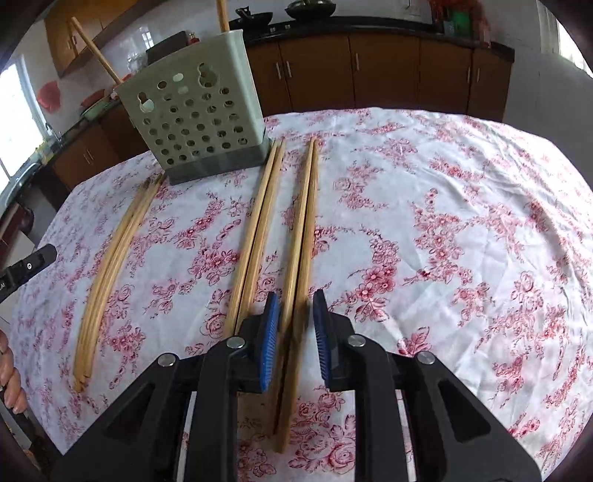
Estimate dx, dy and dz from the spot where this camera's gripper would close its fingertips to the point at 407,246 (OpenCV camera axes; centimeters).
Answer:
(7.4, -3.3, 1.3)

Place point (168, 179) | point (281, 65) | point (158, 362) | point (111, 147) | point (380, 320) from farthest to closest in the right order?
1. point (111, 147)
2. point (281, 65)
3. point (168, 179)
4. point (380, 320)
5. point (158, 362)

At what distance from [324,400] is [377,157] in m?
0.21

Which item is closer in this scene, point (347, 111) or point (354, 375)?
point (354, 375)

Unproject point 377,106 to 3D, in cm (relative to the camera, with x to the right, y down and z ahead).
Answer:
(49.2, -80.9, 115.1)

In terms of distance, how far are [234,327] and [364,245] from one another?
0.10m

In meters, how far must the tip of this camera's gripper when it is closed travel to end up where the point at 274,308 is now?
0.03

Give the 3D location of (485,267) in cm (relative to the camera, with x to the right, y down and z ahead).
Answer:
(13.1, 1.9, 11.8)

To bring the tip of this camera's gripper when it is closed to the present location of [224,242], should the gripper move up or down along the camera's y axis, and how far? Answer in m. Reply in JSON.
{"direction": "up", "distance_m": 0.035}

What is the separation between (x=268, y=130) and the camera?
0.28 metres

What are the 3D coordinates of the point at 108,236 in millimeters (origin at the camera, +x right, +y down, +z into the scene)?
(-234, -5, 214)

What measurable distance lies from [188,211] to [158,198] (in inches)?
2.68

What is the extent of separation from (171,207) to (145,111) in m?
0.11

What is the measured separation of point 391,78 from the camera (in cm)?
98.3

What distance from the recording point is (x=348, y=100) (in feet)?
3.75

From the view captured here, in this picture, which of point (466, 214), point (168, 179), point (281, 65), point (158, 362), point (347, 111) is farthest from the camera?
point (281, 65)

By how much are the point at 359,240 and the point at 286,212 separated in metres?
0.06

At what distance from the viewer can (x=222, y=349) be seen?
7.3cm

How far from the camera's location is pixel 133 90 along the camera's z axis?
0.456 ft

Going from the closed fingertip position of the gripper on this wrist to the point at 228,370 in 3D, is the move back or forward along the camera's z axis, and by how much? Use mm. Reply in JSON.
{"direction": "back", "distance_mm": 66}

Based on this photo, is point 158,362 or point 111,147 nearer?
point 158,362

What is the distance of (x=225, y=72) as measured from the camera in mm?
146

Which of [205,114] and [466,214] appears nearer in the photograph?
[466,214]

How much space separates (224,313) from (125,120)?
1.87 meters

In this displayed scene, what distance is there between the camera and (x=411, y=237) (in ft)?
0.48

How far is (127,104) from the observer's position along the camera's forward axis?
150 mm

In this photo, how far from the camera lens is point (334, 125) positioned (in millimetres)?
263
